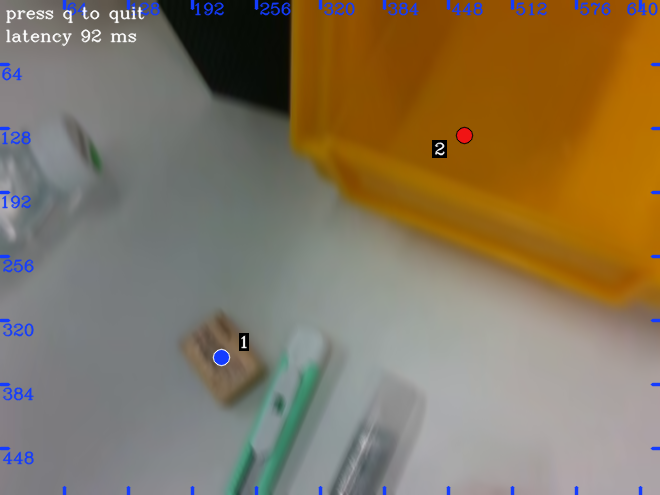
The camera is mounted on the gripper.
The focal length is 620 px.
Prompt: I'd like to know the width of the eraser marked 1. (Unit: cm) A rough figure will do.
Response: about 2 centimeters

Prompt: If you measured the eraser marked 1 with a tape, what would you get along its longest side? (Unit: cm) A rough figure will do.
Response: about 3 centimeters

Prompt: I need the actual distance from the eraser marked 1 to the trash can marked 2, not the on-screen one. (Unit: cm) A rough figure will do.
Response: about 14 centimeters

